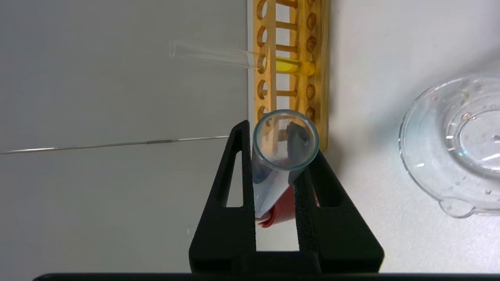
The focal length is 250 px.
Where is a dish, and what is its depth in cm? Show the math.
Pixel: (457, 144)
Opposite edges: (449, 80), (449, 215)
Apparent span = 215 - 80 = 135 px
Physical span ~ 10.8 cm
Depth = focal length * physical span / apparent span = 250 * 10.8 / 135 = 20.0 cm
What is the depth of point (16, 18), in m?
0.33
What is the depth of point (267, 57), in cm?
27.8
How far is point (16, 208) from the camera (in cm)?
35.8
